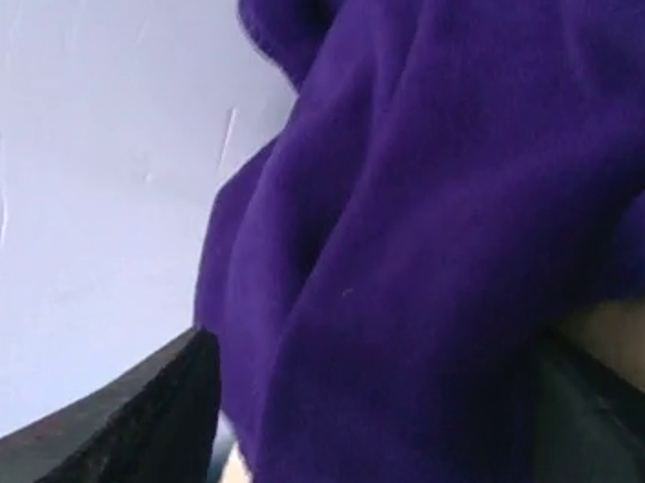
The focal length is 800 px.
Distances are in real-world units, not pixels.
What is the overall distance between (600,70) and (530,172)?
0.061 feet

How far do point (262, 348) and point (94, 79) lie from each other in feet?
0.325

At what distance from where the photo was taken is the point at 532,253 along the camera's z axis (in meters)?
0.119

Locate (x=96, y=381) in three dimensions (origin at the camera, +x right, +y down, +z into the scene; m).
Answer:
(-0.083, 0.052, 0.303)

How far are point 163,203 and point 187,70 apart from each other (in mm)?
49

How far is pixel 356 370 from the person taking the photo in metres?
0.139

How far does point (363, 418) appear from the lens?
13.9 centimetres

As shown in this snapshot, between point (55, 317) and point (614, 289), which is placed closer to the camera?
point (614, 289)

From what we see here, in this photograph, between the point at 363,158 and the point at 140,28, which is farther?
the point at 140,28

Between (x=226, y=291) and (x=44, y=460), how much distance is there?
0.367 ft

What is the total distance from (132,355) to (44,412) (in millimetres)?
41

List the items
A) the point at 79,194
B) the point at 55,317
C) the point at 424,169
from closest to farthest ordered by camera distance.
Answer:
the point at 424,169 → the point at 79,194 → the point at 55,317

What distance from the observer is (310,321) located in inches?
5.75

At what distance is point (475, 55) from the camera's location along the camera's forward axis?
0.133 m

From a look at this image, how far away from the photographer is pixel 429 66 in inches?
5.38

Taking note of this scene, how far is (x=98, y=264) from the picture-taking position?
0.878ft

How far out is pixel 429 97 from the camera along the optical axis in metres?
0.137

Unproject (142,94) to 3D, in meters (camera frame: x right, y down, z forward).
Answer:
(-0.050, -0.042, 0.228)

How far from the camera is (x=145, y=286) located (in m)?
0.281

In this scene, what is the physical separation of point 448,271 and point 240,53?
125 mm

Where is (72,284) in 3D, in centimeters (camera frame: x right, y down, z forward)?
(-8.1, 1.4, 27.0)

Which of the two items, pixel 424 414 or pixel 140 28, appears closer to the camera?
pixel 424 414

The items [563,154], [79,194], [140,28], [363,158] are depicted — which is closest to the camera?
[563,154]
